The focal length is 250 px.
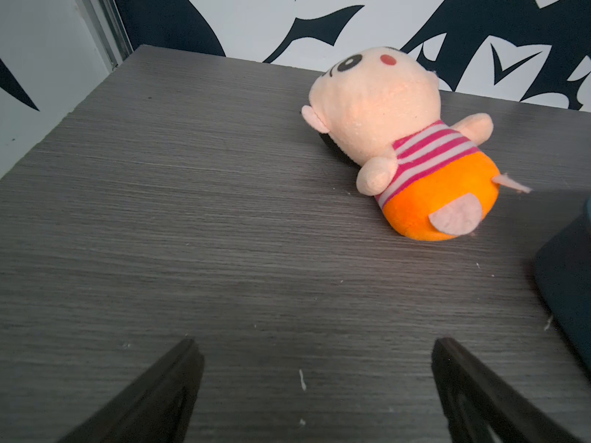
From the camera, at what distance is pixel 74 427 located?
12.5 cm

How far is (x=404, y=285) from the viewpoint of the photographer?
17.9 centimetres

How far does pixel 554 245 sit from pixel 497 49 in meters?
0.347

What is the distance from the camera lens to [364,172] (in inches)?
7.34

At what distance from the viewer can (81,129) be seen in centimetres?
25.9

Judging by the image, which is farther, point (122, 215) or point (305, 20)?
point (305, 20)

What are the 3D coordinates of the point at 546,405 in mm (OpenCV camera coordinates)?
(150, 103, 142)

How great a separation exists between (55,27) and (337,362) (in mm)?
471

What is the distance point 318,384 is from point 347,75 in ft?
0.650

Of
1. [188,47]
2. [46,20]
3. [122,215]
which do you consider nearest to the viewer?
[122,215]

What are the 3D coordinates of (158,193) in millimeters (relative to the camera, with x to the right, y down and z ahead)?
(-113, -22, 213)

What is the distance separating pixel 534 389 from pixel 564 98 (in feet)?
1.709

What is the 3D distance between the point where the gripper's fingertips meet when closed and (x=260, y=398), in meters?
0.061

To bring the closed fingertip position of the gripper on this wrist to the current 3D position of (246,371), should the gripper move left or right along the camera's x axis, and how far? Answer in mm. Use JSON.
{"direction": "left", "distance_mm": 32}

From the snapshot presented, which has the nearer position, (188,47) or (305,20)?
(305,20)

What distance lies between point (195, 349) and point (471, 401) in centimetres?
9.5

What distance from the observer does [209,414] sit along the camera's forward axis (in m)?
0.130

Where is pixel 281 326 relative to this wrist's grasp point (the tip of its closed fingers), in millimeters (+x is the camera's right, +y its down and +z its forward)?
(-14, 13, 61)

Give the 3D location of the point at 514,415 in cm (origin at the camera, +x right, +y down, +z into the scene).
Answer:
(5.3, 4.4, 5.8)

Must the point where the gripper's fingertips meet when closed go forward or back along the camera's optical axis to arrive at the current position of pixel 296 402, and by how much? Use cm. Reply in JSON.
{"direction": "forward", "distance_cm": 3.9}

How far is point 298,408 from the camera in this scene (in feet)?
0.440

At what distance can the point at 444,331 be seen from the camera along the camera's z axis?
162 mm

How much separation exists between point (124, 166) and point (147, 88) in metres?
0.143

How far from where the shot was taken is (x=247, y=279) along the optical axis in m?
0.173

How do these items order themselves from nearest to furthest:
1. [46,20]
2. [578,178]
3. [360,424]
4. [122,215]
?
[360,424] < [122,215] < [578,178] < [46,20]

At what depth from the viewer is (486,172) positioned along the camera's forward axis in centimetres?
16.4

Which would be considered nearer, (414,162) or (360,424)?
(360,424)
